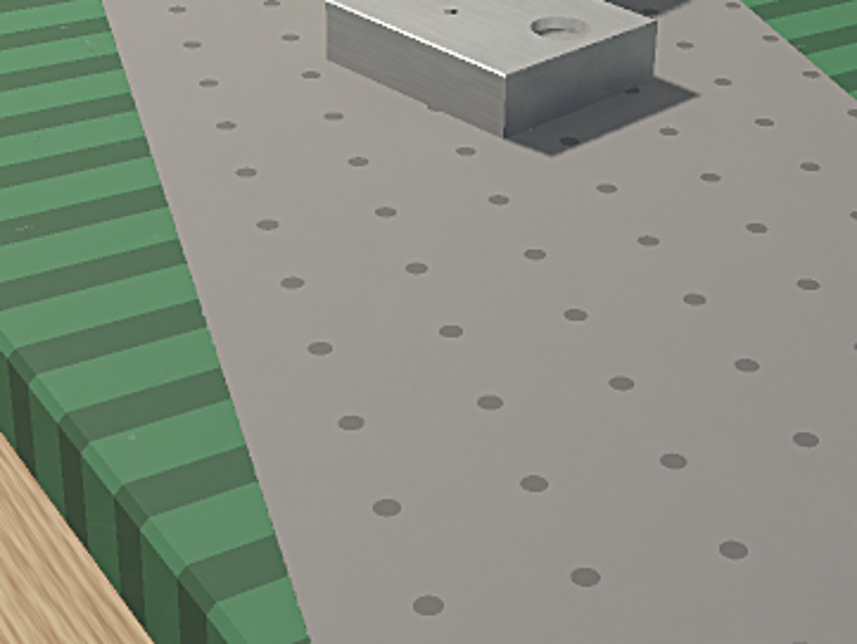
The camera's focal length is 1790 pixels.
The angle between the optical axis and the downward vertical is 59 degrees.
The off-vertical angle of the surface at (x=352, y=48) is 0 degrees.
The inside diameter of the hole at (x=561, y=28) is 0.018m.
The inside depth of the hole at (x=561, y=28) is 0.004m.
